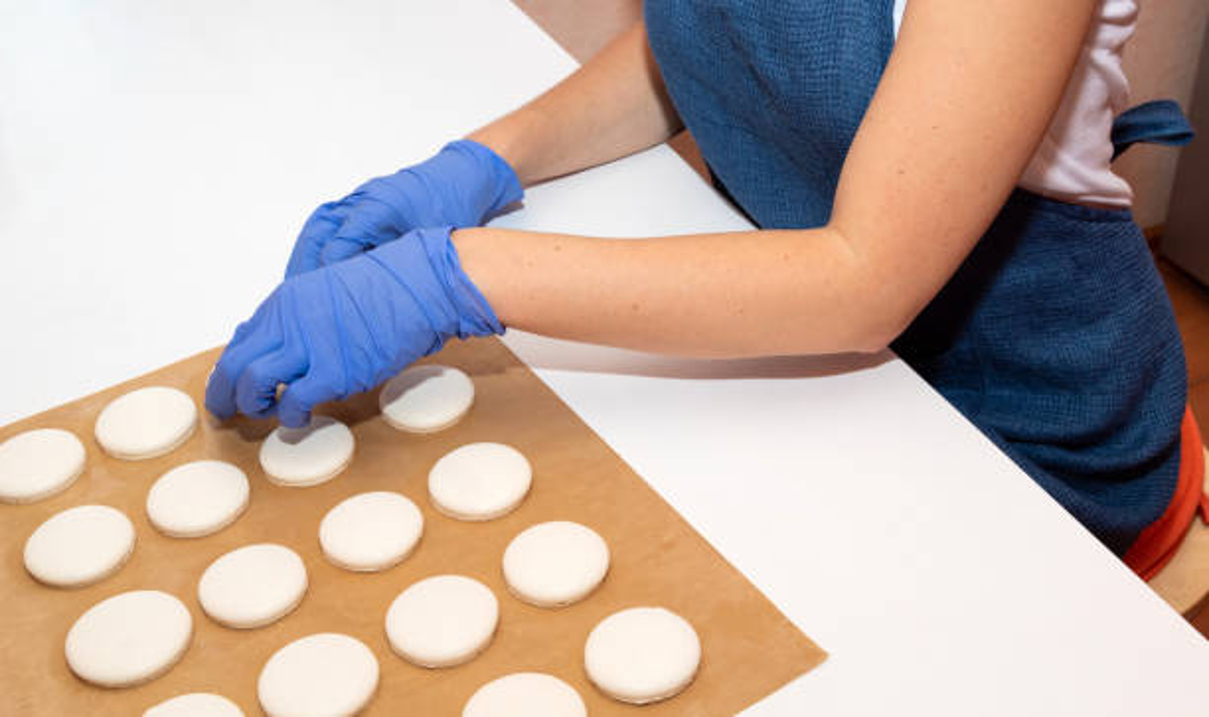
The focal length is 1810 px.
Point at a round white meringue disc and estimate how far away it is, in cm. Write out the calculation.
Pixel: (129, 638)
Edges: (68, 660), (192, 619)
Size in the image = √((192 − 68)² + (660 − 619)²) = 131 px
Actual size ≈ 6.6 cm
Depth = focal length × actual size / size in the image = 1810 × 6.6 / 131 = 91.2 cm
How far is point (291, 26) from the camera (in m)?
1.352
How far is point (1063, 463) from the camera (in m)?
1.135
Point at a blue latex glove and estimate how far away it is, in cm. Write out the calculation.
Pixel: (348, 330)
Edges: (206, 398), (463, 275)
Size in the image = √((463 − 206)² + (398 − 275)²) = 285 px
Actual size ≈ 15.6 cm
Depth = focal length × actual size / size in the image = 1810 × 15.6 / 285 = 99.1 cm
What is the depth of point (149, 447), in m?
1.006
